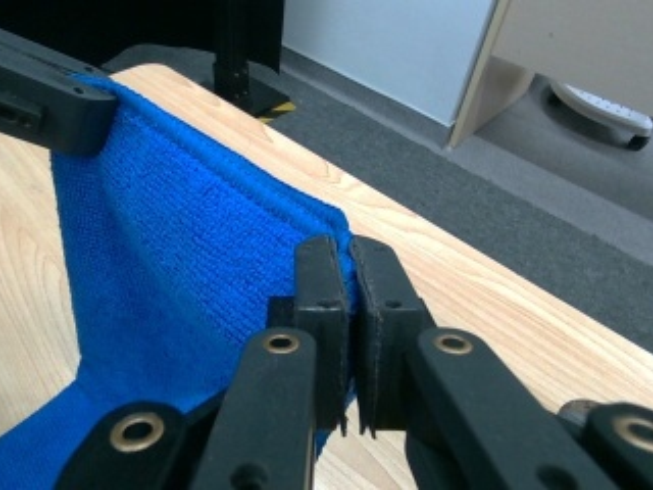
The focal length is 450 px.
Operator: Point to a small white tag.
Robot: No small white tag visible.
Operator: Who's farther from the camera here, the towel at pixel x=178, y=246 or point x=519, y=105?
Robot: Point x=519, y=105.
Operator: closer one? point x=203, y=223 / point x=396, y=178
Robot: Point x=203, y=223.
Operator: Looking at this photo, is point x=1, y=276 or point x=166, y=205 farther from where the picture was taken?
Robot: Point x=1, y=276.
